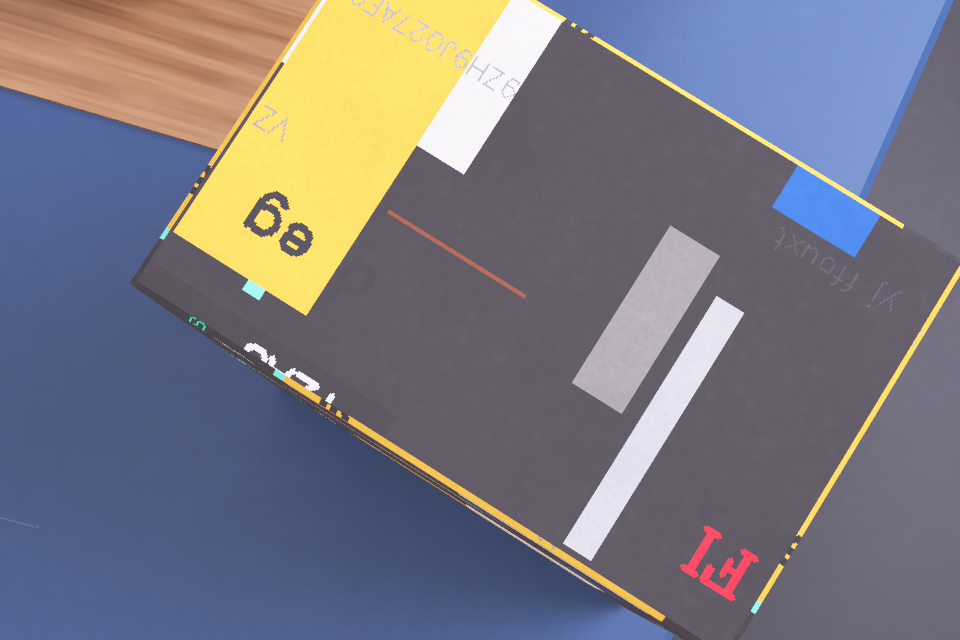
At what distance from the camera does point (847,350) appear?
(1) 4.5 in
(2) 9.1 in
2

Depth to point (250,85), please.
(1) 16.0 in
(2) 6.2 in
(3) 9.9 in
1

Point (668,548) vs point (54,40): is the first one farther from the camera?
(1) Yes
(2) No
2

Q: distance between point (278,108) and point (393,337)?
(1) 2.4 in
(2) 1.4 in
2

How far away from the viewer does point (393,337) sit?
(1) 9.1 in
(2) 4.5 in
1

